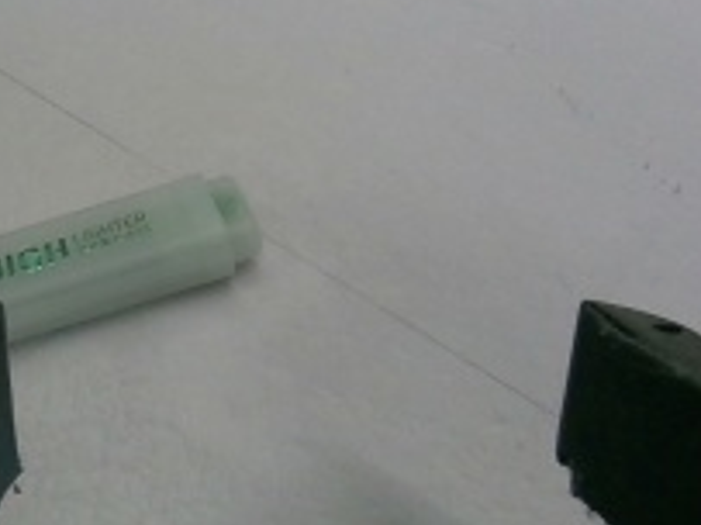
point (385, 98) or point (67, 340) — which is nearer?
point (67, 340)

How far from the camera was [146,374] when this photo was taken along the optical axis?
14.9 centimetres

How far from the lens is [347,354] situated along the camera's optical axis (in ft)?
0.511

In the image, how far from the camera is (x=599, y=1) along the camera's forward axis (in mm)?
243

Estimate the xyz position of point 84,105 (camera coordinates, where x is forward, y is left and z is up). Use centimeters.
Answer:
(20.3, 7.4, 4.4)

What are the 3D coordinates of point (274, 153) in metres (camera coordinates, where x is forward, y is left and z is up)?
(0.193, 0.020, 0.028)

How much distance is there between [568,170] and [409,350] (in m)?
0.068

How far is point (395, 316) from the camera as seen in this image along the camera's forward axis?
16.3cm

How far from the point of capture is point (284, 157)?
0.632ft

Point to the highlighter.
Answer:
[8,298]

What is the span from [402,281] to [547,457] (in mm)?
47

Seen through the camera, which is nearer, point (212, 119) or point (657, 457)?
point (657, 457)

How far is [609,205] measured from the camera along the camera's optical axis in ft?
0.617

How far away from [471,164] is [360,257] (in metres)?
0.041

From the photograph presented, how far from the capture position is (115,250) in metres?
0.151

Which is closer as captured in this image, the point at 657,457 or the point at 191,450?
the point at 657,457

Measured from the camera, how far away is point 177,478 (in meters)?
0.135

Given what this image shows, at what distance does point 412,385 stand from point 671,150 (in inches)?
3.81
